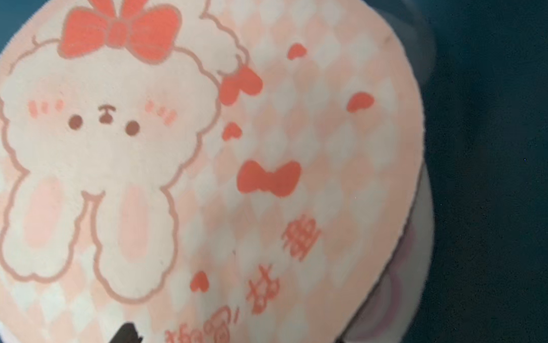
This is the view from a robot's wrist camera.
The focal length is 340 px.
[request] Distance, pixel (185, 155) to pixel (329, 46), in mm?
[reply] The estimated distance from pixel (329, 46) to pixel (185, 155) is 62 mm.
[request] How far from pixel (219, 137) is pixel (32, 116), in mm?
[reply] The distance from pixel (32, 116) to pixel (219, 137) is 80 mm.
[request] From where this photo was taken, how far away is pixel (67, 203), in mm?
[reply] The depth of pixel (67, 203) is 121 mm.
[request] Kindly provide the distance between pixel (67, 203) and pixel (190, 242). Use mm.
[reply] As the crow flies, pixel (67, 203) to pixel (190, 242) is 52 mm.
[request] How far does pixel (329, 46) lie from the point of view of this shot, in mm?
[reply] From the viewpoint of this photo, pixel (329, 46) is 117 mm away.
